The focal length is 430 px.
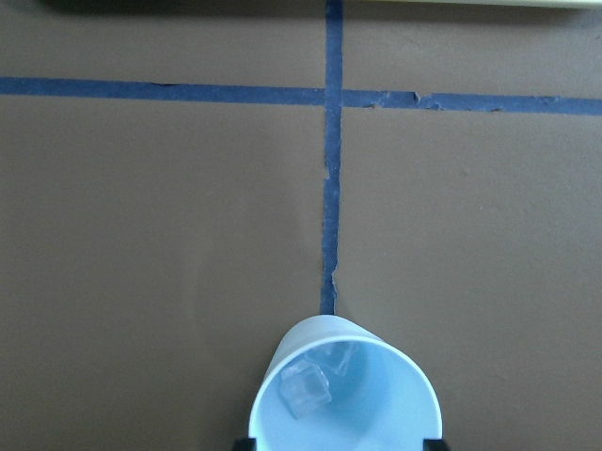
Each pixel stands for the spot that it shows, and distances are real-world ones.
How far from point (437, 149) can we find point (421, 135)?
0.041 ft

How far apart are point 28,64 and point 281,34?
142 mm

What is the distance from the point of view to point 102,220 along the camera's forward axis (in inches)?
9.62

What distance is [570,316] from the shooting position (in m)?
0.26

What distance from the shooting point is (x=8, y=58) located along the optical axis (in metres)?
0.24

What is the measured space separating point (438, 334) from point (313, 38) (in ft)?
0.61

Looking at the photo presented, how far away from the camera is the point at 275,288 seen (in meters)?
0.25

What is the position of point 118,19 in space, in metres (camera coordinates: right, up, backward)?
(-0.103, 0.114, -0.242)

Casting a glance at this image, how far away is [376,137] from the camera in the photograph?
25.2 cm

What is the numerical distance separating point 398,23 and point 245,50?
8.9 centimetres

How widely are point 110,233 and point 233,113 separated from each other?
97mm

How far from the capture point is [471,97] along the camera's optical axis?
0.833 ft

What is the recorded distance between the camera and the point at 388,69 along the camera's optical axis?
0.824 feet

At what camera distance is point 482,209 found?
0.26 meters

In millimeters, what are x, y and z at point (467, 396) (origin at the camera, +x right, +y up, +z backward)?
(98, -102, -258)

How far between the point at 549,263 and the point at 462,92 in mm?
114

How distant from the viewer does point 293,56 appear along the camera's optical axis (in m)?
0.25

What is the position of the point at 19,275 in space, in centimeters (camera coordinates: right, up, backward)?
(-15.8, -2.9, -24.3)
